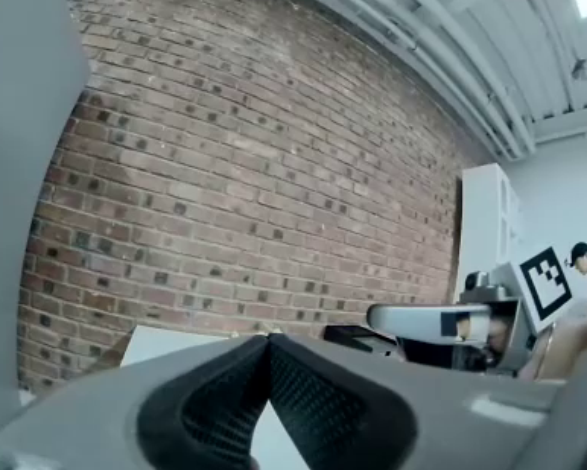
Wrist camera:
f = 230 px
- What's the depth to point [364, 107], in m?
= 1.087
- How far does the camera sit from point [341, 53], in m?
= 1.035
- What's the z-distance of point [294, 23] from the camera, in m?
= 0.903
